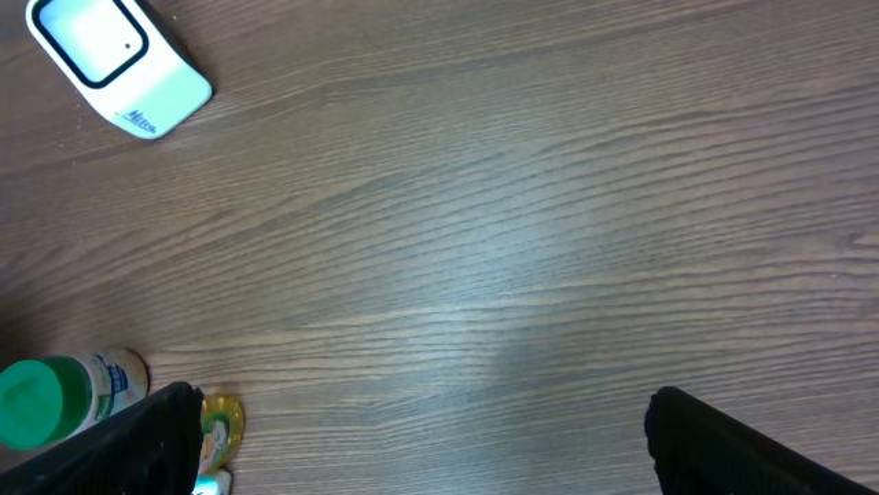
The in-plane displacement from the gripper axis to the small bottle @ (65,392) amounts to 28.5 cm left and 17.1 cm down.
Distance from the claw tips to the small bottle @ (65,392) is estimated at 38.1 cm.
